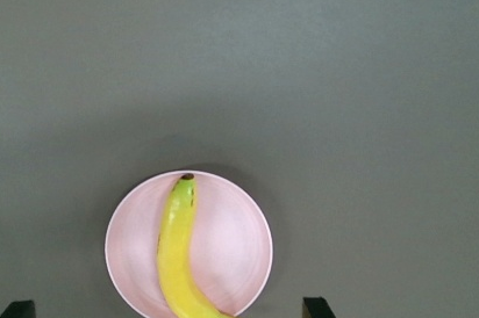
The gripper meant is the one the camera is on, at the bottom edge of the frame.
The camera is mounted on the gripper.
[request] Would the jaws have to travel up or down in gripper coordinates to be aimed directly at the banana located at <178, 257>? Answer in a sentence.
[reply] For pointing at the banana located at <178, 257>, the required vertical shift in the gripper frame is down.
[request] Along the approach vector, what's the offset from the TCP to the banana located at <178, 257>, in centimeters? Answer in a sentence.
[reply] Measured along the approach axis, the fingertips are short of the banana located at <178, 257> by 34.3 cm.
